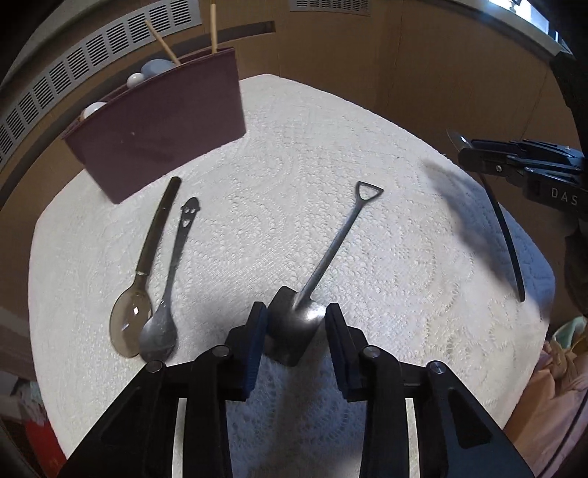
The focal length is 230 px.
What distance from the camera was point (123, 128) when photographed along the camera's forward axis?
0.463ft

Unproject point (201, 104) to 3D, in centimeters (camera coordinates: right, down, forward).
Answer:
(-9.1, -14.0, 17.4)

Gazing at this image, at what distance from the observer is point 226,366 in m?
0.073

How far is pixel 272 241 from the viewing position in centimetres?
15.9

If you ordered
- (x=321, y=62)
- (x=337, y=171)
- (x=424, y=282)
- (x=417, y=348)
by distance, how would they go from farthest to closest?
(x=321, y=62), (x=337, y=171), (x=424, y=282), (x=417, y=348)

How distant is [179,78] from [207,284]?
0.181 meters

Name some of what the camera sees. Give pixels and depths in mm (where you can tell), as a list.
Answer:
- lace cloth (367, 166)
- clear-bowl spoon (134, 316)
- shovel-shaped spoon (294, 327): 126 mm
- smiley spoon (161, 327): 129 mm

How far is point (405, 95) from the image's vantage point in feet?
1.809

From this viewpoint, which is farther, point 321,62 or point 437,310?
point 321,62

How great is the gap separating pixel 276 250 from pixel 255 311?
2.20 inches

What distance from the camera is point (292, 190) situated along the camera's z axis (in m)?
0.183

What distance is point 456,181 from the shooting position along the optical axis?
0.613 ft

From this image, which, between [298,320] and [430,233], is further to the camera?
[430,233]

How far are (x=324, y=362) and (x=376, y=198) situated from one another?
132mm

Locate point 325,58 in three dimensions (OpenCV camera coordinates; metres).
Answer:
(0.079, -0.484, 0.421)

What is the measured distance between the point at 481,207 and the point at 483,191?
33 millimetres

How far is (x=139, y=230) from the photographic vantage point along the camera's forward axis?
0.172m

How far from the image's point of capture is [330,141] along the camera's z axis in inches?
8.59
